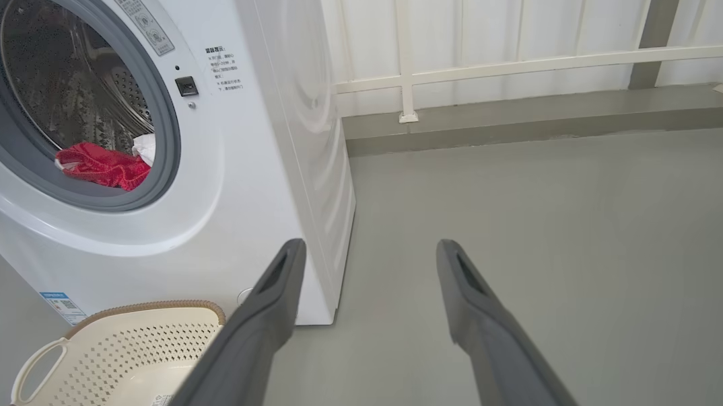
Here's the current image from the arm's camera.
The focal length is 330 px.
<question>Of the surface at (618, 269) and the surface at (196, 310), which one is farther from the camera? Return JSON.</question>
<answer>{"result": "surface at (618, 269)"}</answer>
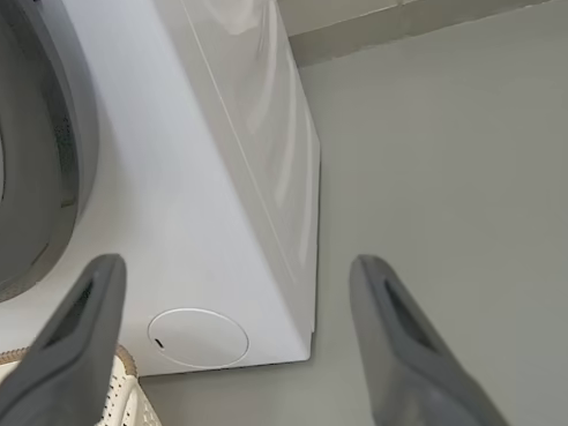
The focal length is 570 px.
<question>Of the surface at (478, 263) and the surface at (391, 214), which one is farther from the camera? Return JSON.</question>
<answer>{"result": "surface at (391, 214)"}</answer>
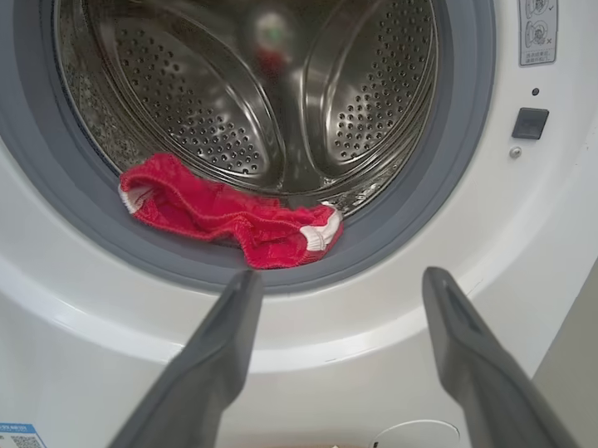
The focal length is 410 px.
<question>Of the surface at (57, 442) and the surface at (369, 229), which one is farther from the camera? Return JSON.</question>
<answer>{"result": "surface at (57, 442)"}</answer>
